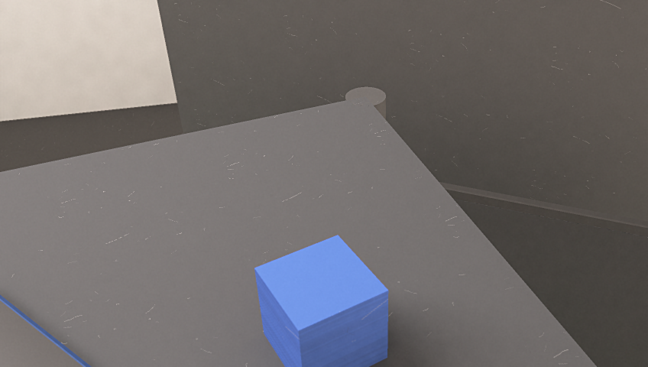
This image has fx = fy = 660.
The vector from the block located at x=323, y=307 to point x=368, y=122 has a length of 15.0 cm.
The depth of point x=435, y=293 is 22.2 cm.
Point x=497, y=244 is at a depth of 54.9 cm.
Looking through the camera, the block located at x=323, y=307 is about 18.0 cm away.
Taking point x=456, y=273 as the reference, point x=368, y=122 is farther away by 8.6 cm.
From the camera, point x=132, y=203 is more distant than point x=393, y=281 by 4.4 cm.
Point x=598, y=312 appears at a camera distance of 54.8 cm.
